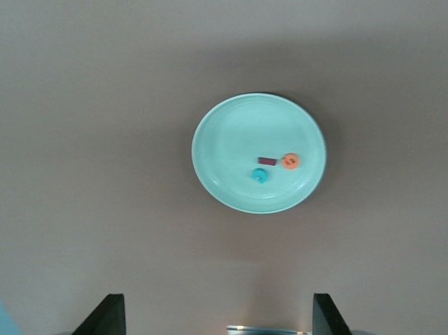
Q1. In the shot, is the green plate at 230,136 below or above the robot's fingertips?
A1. above

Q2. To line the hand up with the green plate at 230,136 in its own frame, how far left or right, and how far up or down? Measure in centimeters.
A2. left by 0.5 / up by 10.0

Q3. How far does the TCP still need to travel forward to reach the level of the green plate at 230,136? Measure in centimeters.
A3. 33.2

